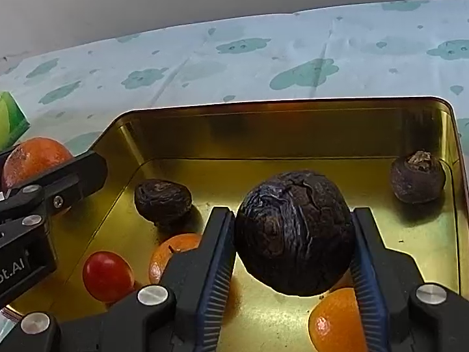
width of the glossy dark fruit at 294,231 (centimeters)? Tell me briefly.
The glossy dark fruit at 294,231 is roughly 3.4 cm across.

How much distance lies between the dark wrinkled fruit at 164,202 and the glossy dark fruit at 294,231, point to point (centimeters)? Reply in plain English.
Straight-line distance, the dark wrinkled fruit at 164,202 to the glossy dark fruit at 294,231: 15.9 cm.

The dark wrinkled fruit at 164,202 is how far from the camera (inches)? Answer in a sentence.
The dark wrinkled fruit at 164,202 sits 9.4 in from the camera.

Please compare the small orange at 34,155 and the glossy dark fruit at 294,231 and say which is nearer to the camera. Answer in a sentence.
From the camera's viewpoint, the closer of the small orange at 34,155 and the glossy dark fruit at 294,231 is the glossy dark fruit.

